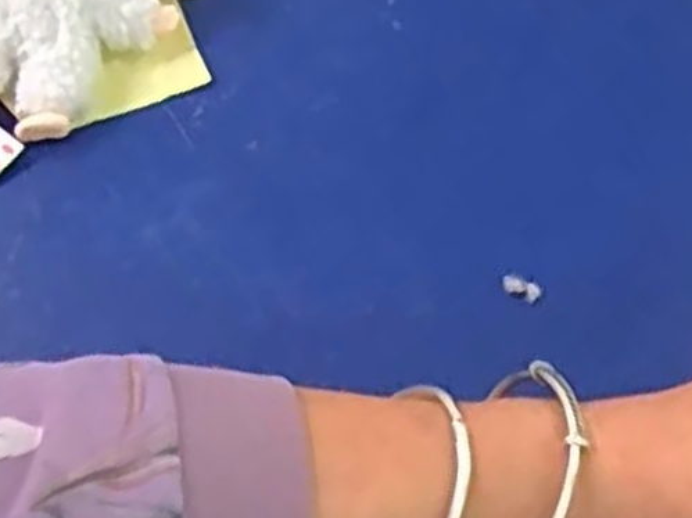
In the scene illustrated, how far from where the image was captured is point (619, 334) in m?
0.420

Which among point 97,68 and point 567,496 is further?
point 97,68

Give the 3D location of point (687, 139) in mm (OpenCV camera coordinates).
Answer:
(141, -50, 465)

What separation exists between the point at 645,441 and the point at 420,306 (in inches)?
4.50

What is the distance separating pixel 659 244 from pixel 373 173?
0.116 metres

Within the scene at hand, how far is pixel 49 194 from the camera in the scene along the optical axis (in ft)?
1.452

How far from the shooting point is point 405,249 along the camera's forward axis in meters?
0.435

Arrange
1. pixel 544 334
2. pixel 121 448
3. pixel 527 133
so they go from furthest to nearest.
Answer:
pixel 527 133, pixel 544 334, pixel 121 448

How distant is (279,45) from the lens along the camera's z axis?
0.478 meters

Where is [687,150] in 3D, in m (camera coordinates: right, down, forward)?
(0.140, -0.045, 0.463)

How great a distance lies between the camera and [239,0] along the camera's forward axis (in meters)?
0.489

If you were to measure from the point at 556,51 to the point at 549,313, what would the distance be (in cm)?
13.1

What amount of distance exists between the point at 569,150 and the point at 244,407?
20.2cm

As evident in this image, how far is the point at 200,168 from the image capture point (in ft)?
1.478

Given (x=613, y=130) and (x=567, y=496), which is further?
(x=613, y=130)

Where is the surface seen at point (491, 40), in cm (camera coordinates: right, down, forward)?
(6.4, -9.7, 48.5)

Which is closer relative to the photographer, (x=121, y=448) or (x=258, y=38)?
(x=121, y=448)

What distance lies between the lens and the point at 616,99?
18.69 inches

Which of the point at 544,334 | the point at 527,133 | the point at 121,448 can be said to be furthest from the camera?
the point at 527,133

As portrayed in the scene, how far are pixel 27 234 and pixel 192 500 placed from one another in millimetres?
171

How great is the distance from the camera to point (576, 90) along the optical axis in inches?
18.78

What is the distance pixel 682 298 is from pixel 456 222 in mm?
90

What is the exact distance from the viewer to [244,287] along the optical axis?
0.428m
